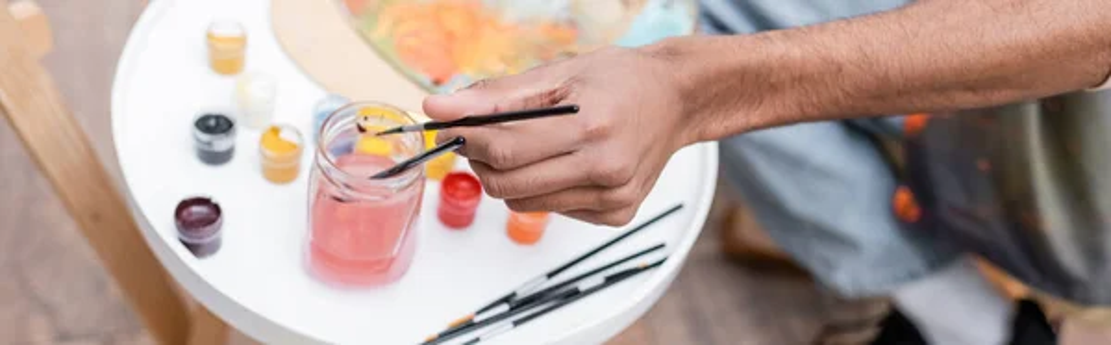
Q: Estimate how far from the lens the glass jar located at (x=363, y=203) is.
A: Approximately 0.91 metres.
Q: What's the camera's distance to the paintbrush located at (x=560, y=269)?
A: Approximately 1.00 metres.
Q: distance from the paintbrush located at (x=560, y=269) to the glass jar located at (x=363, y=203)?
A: Approximately 0.15 metres.
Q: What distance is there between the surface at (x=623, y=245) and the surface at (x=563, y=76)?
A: Approximately 0.19 metres.
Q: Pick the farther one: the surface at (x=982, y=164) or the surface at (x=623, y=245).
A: The surface at (x=982, y=164).
